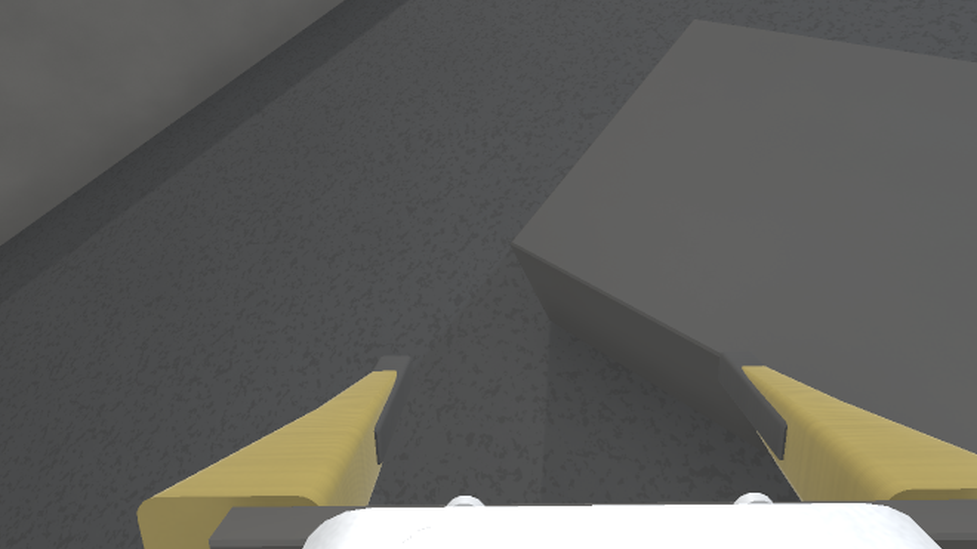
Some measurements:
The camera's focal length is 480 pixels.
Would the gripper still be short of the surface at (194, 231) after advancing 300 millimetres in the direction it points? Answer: No.
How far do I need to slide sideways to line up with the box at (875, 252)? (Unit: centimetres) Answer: 8.6 centimetres to the right or so.
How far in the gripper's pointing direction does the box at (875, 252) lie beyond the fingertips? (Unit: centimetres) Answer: I'd say 2.5 centimetres.
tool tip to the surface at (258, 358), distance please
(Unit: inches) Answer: About 8.1 inches from the surface at (258, 358).
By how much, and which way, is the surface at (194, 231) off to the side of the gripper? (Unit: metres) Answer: 0.233 metres to the left or so.
